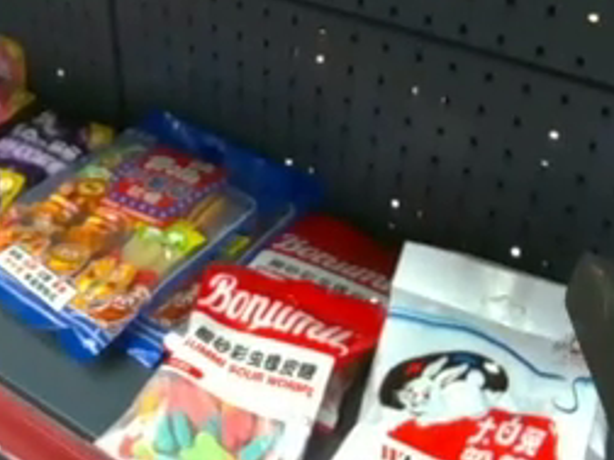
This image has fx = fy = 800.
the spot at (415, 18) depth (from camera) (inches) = 22.0
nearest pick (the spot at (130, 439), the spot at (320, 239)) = spot at (130, 439)
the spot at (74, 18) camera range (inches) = 28.6
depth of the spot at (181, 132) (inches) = 27.1
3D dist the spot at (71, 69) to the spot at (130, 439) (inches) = 16.9
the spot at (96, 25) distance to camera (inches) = 28.2
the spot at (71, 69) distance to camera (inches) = 30.1
